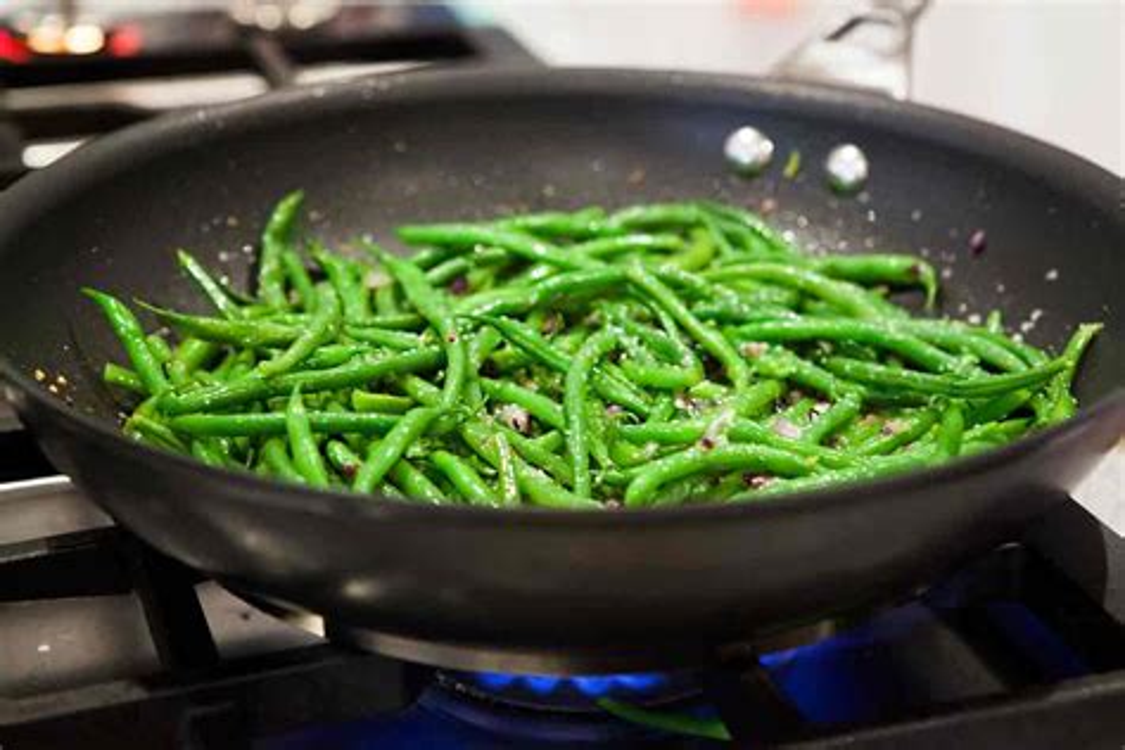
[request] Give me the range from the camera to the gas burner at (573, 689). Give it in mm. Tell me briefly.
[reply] The gas burner at (573, 689) sits 512 mm from the camera.
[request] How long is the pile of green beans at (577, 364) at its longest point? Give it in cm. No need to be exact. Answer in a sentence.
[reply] At full length, the pile of green beans at (577, 364) measures close to 26 cm.
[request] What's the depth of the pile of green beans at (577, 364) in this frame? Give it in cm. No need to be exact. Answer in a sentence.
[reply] The depth of the pile of green beans at (577, 364) is 60 cm.
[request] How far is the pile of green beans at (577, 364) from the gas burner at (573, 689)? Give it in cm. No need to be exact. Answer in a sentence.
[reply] The distance of the pile of green beans at (577, 364) from the gas burner at (573, 689) is about 11 cm.
